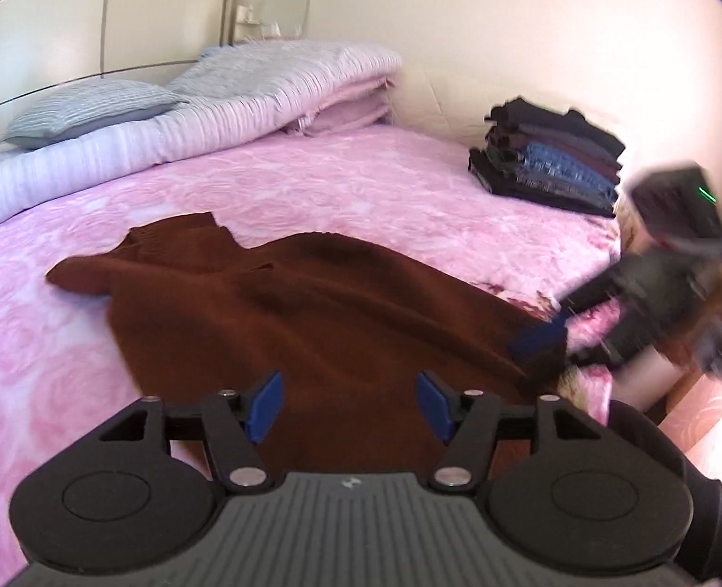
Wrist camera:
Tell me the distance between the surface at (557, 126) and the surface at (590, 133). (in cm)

approx 9.8 centimeters

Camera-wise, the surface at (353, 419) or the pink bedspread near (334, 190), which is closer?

The surface at (353, 419) is closest.

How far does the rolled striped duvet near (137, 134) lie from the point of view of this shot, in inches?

It's 20.9 inches away.

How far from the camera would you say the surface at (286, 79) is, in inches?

I'd estimate 29.7 inches.

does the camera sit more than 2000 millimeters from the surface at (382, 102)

no

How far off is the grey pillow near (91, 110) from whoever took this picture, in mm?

Roughly 466 millimeters.

